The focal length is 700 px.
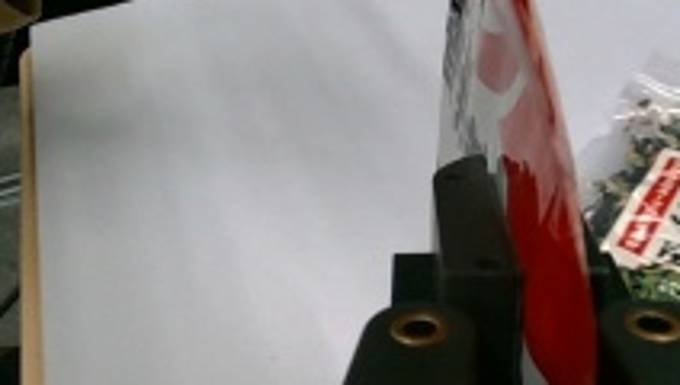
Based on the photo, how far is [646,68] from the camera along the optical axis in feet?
1.45

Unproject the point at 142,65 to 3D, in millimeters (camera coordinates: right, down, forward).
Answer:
(-138, -91, 515)

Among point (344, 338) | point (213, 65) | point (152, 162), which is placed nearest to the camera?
point (344, 338)

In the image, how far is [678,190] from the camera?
349 mm

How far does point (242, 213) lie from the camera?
0.40 metres

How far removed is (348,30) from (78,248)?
0.24 meters

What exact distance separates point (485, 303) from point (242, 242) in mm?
320

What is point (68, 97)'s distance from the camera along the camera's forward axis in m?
0.50

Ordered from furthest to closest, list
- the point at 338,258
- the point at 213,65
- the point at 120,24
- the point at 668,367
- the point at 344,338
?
the point at 120,24 > the point at 213,65 > the point at 338,258 > the point at 344,338 > the point at 668,367

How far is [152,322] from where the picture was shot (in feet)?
1.18

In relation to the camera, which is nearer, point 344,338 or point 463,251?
point 463,251

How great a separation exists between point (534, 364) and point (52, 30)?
1.836 feet

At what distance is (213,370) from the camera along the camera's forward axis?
1.106ft

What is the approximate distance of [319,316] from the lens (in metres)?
0.35

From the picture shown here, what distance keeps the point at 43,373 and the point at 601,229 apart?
280mm

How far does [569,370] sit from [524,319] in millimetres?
10

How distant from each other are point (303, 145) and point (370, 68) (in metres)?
0.09

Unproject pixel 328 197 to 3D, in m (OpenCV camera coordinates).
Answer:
(-0.005, 0.003, 0.404)

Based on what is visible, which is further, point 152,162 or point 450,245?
point 152,162

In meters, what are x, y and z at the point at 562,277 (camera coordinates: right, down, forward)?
(0.022, 0.008, 0.067)

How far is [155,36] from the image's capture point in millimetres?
539

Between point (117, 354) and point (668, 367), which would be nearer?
point (668, 367)

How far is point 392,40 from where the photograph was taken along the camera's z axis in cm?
50.4
